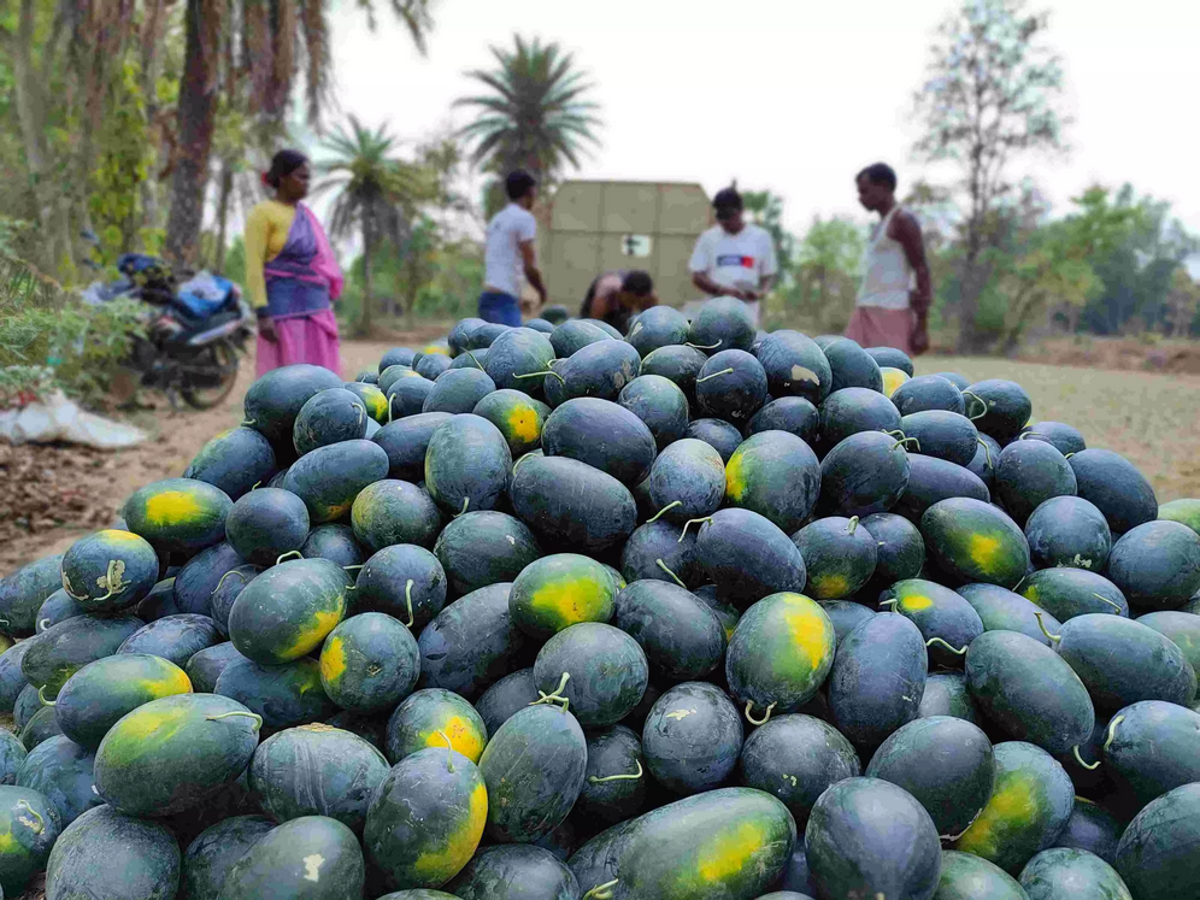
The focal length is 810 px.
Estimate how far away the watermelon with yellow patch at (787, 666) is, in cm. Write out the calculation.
Endpoints: (780, 592), (780, 713)
True size ≈ 23.3 cm
Apparent size = 713 − 592 = 121 px
Distance from the camera = focal length × true size ÷ apparent size = 810 × 23.3 ÷ 121 = 156.0 cm
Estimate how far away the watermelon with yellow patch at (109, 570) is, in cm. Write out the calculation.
Endpoints: (60, 571), (159, 570)
True size ≈ 22.0 cm
Apparent size = √((159 − 60)² + (571 − 570)²) = 99 px
Distance from the camera = focal length × true size ÷ apparent size = 810 × 22.0 ÷ 99 = 180.0 cm
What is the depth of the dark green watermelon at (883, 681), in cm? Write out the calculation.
Endpoints: (875, 613), (874, 749)
True size ≈ 25.8 cm
Apparent size = √((875 − 874)² + (749 − 613)²) = 136 px
Distance from the camera = focal length × true size ÷ apparent size = 810 × 25.8 ÷ 136 = 153.7 cm
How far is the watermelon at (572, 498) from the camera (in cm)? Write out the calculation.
Endpoints: (511, 479), (632, 532)
True size ≈ 30.0 cm
Apparent size = √((632 − 511)² + (532 − 479)²) = 132 px
Distance from the camera = focal length × true size ÷ apparent size = 810 × 30.0 ÷ 132 = 184.1 cm
